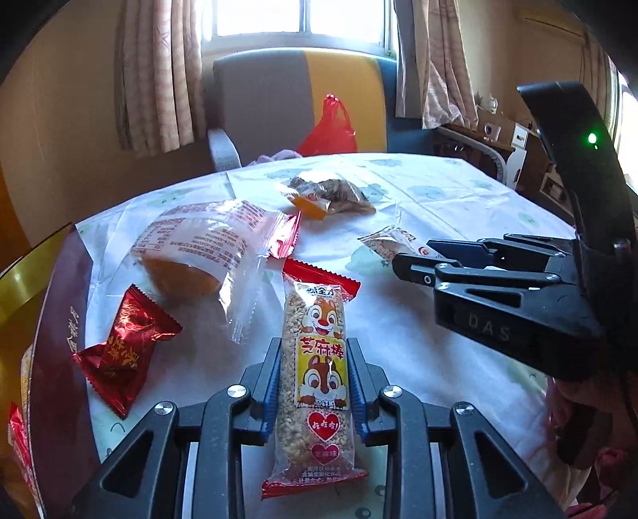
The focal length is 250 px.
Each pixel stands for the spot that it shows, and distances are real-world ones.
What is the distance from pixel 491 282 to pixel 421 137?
52.67 inches

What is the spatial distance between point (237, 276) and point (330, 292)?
52 millimetres

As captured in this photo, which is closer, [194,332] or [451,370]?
[451,370]

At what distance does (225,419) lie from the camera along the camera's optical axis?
62mm

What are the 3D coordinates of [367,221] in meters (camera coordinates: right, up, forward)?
(0.053, 0.056, 0.235)

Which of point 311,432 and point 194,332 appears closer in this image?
point 311,432

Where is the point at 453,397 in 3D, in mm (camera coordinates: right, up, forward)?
(77, -65, 107)

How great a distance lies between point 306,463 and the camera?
0.070 m

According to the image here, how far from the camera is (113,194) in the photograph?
917 mm

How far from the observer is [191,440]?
6.2cm

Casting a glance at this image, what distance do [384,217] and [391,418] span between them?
0.212 meters

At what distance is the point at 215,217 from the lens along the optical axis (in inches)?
5.52

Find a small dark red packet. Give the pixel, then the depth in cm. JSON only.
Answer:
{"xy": [119, 355], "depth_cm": 10.1}

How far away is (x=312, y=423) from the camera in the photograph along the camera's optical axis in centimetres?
8.0

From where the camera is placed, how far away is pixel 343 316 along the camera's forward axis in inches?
4.66

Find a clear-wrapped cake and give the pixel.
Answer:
[199, 251]

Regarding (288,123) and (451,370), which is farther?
(288,123)

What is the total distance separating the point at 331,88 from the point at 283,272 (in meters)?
1.069

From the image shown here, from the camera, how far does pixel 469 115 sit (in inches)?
41.04
